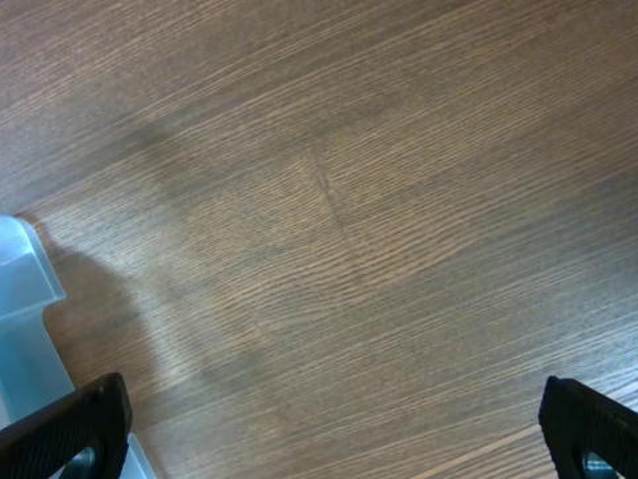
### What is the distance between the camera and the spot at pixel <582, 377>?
26.2cm

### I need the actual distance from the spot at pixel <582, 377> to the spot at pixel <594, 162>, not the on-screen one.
13.6cm

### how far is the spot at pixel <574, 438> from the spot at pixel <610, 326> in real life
22.4cm

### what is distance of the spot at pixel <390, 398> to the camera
27.7cm

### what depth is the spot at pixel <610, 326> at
25.9cm

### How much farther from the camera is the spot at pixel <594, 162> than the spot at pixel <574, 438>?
17.9cm

